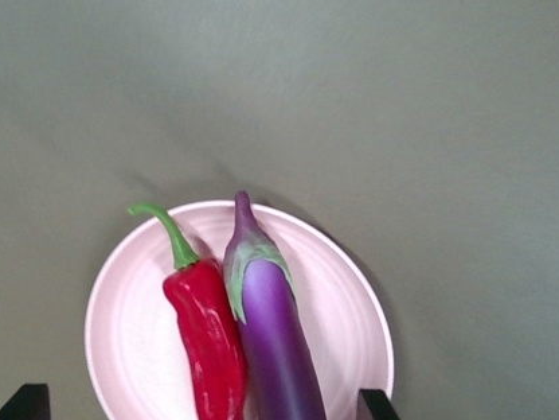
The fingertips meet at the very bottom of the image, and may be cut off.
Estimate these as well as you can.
Operator: Could you estimate how far the pale pink plate seen at (132, 364) is from the fingertips of the gripper?
(a) 10.8cm
(b) 21.1cm
Robot: (b) 21.1cm
Operator: Compare the glossy purple eggplant seen at (284, 391) and the shorter red chili pepper seen at (210, 356): which is nearer the fingertips?
(a) the glossy purple eggplant
(b) the shorter red chili pepper
Robot: (a) the glossy purple eggplant
